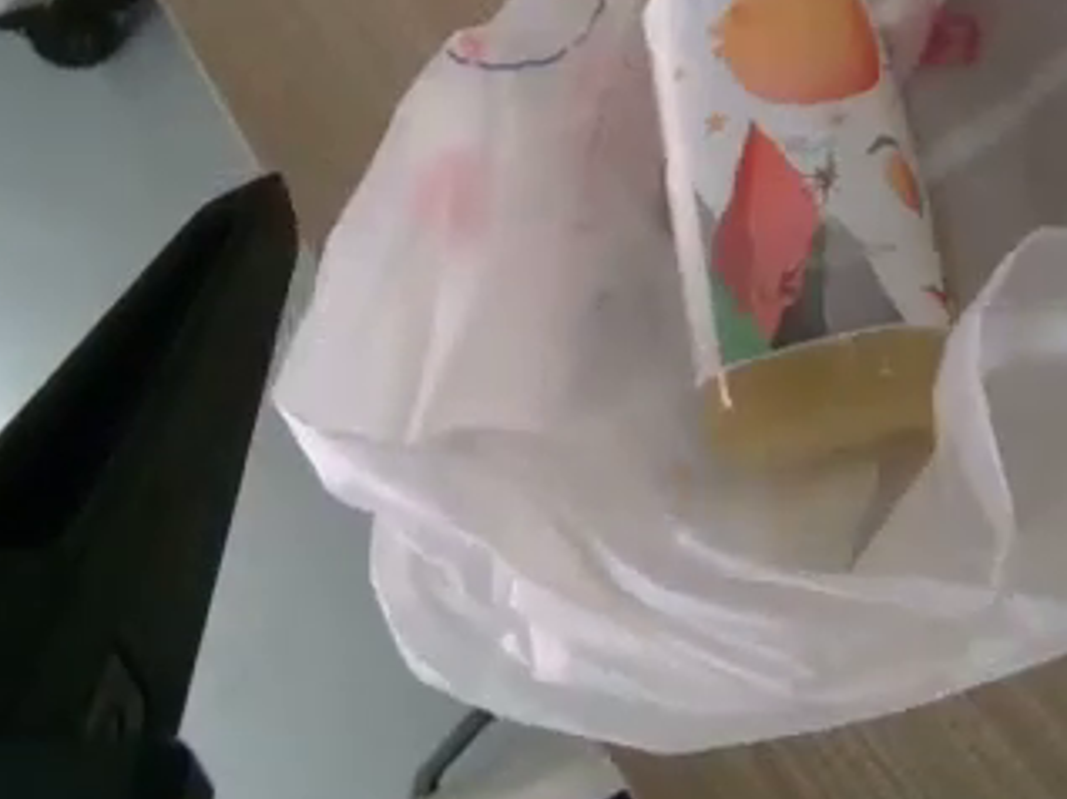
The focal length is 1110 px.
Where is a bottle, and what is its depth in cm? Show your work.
Pixel: (796, 203)
Edge pixels: (671, 169), (906, 133)
Apparent size = sqrt((906 - 671)**2 + (169 - 133)**2) = 238 px
True size ~ 5.5 cm
Distance = focal length * true size / apparent size = 1110 * 5.5 / 238 = 25.7 cm
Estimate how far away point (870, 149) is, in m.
0.25
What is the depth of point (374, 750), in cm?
124.7
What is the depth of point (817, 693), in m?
0.19
